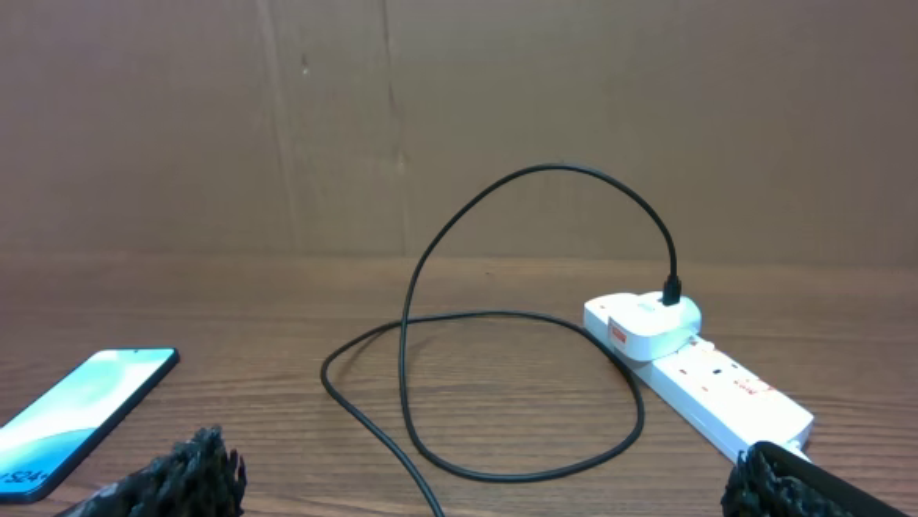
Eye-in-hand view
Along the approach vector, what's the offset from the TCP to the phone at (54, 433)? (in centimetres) 20.4 centimetres
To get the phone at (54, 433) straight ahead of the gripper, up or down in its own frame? Down
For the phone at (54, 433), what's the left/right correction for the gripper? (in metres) Left: 0.314 metres
